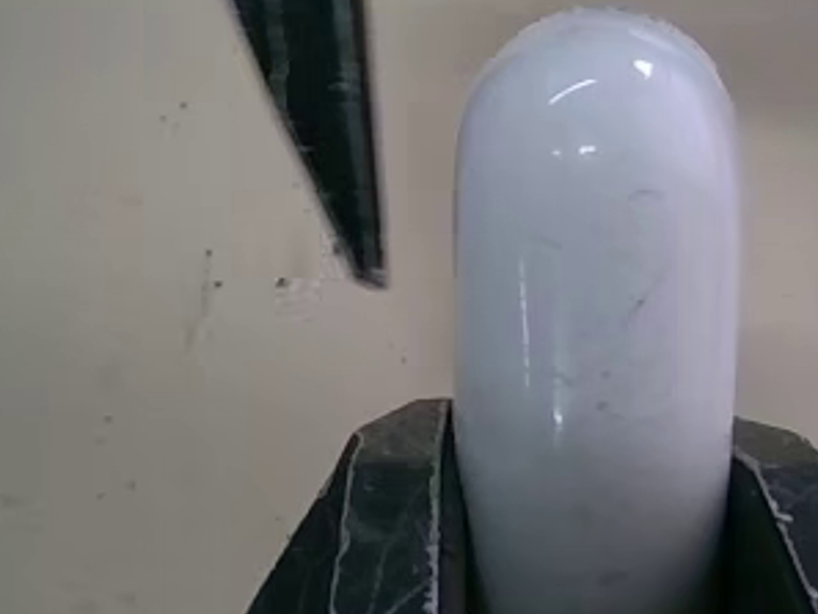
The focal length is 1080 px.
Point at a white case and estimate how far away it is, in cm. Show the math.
Pixel: (590, 293)
Endpoints: (455, 357), (736, 357)
Apparent size = 736 - 455 = 281 px
Real size: about 2.0 cm
Depth = focal length * real size / apparent size = 1080 * 2.0 / 281 = 7.7 cm
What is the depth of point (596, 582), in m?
0.076
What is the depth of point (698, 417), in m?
0.075
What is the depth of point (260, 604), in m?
0.068
